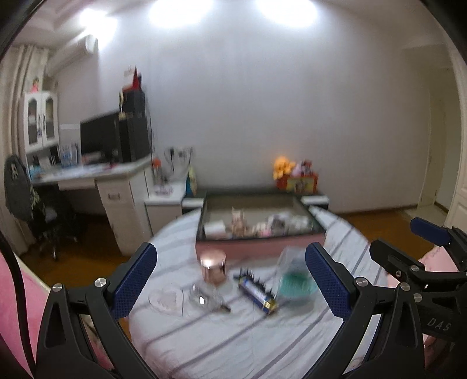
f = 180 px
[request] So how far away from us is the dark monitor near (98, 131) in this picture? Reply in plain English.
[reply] Around 124.9cm.
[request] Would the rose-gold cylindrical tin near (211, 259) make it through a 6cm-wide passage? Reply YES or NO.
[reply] YES
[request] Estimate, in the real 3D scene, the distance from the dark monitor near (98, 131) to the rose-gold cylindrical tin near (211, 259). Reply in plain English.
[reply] About 164.9cm, straight-line.
